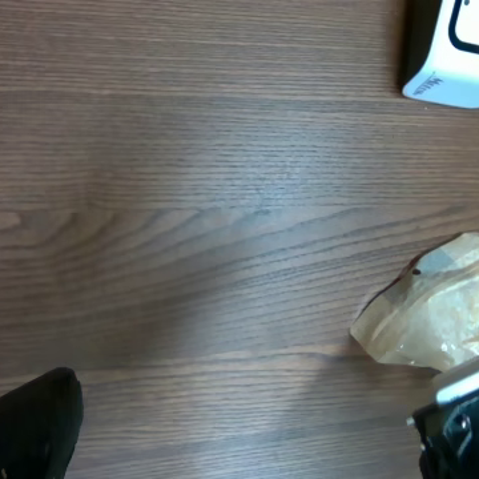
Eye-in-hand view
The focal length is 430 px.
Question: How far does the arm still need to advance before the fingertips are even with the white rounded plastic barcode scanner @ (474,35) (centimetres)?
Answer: 29.0 centimetres.

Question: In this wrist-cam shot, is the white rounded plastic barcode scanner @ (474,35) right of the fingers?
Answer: Yes.

